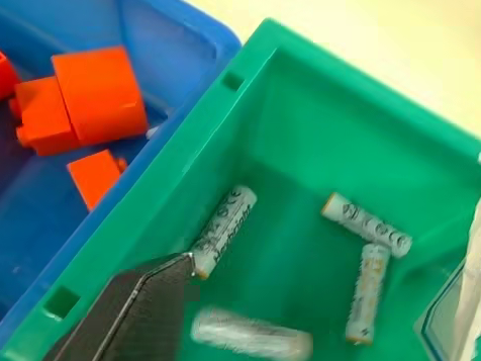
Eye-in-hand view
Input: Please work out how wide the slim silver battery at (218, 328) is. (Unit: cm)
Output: 1.5 cm.
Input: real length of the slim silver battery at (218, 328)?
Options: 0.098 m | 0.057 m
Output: 0.057 m
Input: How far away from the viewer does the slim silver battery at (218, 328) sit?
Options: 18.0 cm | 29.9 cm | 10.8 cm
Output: 18.0 cm
